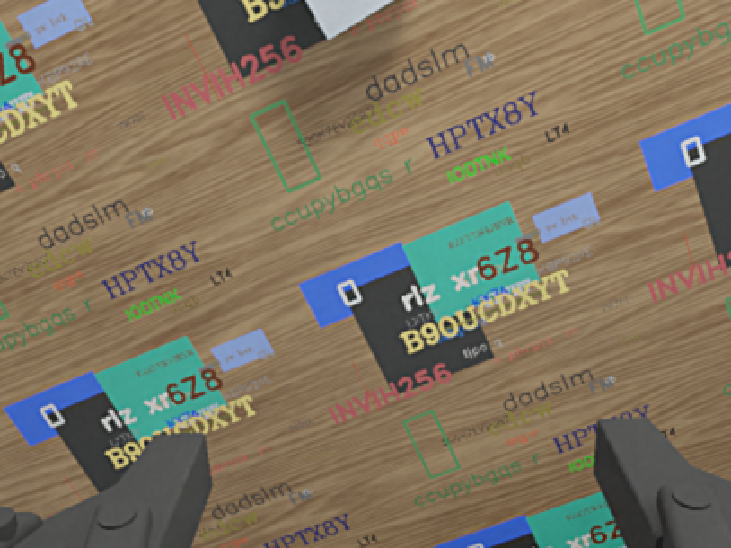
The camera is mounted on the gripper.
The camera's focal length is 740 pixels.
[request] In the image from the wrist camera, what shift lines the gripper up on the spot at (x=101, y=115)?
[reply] left by 0.167 meters; up by 0.001 meters
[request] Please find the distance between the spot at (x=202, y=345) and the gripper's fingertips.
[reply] 0.388 meters
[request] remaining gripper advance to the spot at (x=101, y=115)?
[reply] 0.341 meters
